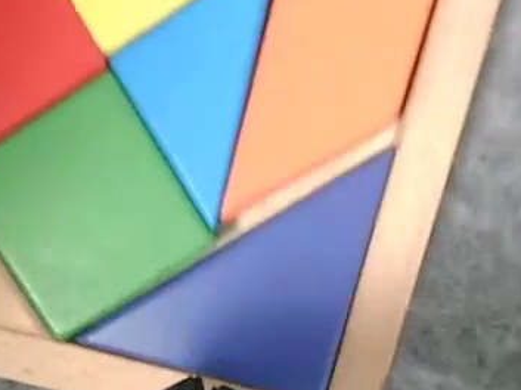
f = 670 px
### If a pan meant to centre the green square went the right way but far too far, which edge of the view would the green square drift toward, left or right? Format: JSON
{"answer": "right"}

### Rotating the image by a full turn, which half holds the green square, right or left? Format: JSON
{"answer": "left"}

